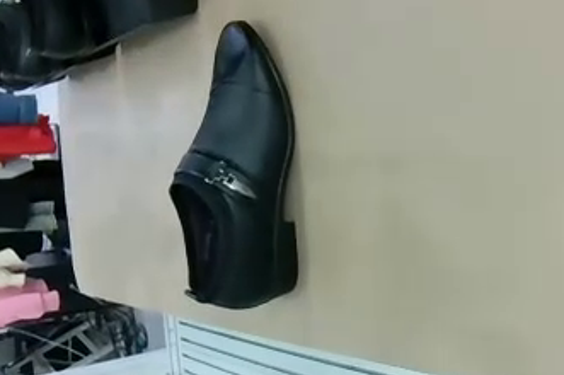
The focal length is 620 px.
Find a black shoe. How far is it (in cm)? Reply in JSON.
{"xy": [227, 190], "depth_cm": 54.2}
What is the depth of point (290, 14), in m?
0.557
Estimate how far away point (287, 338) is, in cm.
61.6
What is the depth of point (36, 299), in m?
1.849
